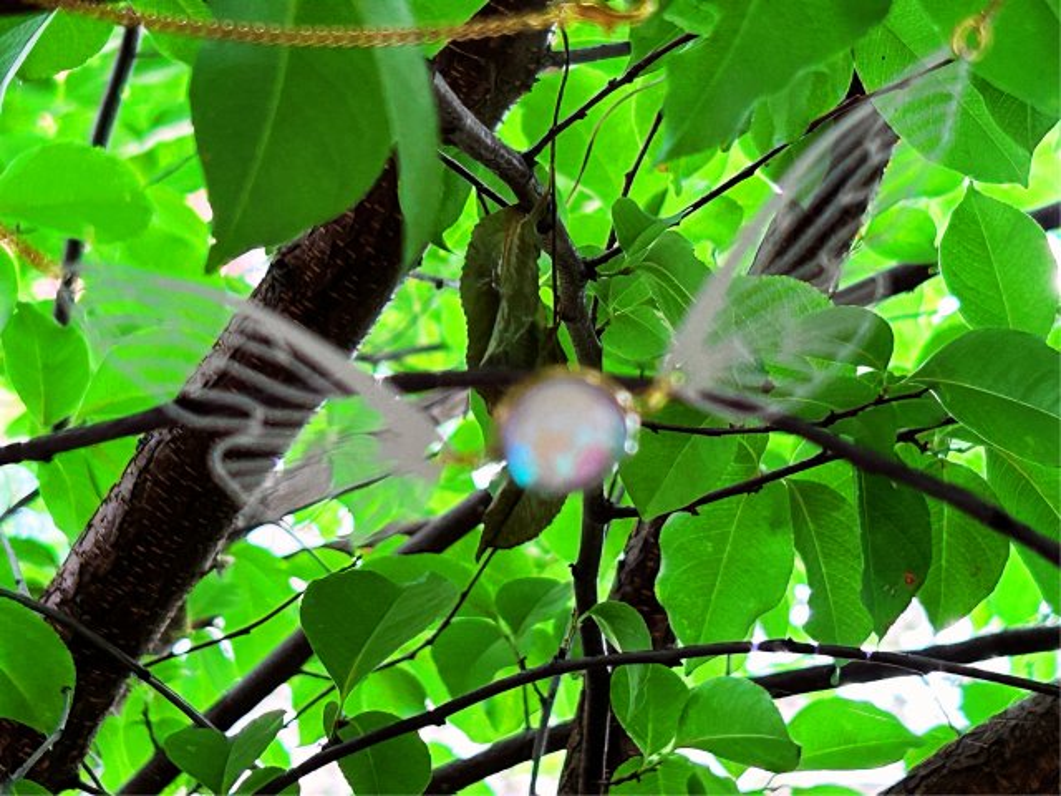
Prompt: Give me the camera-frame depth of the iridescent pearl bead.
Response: about 14.2 centimeters

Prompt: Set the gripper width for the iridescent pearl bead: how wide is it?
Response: about 1.1 centimeters

